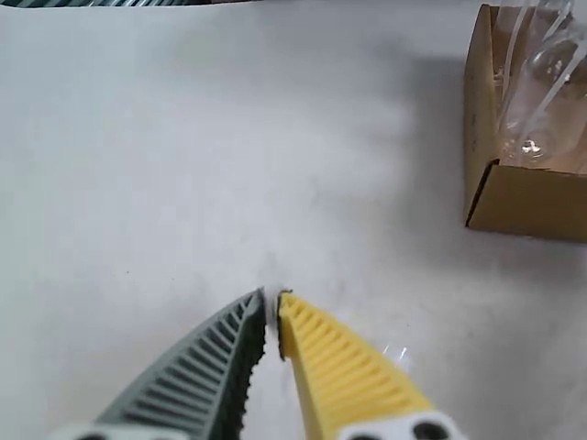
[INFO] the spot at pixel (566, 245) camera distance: 25 cm
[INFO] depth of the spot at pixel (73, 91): 39 cm
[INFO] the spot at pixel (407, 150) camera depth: 31 cm
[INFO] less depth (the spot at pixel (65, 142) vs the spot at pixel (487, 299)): the spot at pixel (487, 299)
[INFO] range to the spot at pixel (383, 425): 8 cm
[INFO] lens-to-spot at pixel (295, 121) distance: 33 cm
